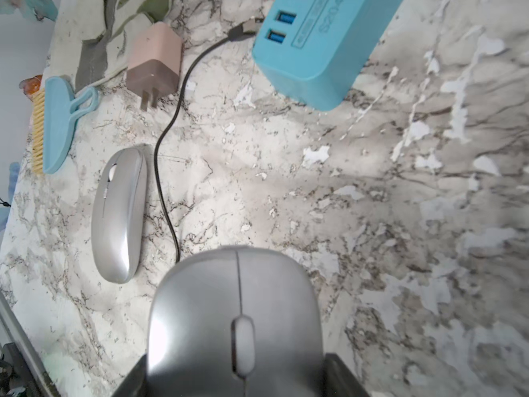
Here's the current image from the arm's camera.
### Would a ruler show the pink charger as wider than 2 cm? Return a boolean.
True

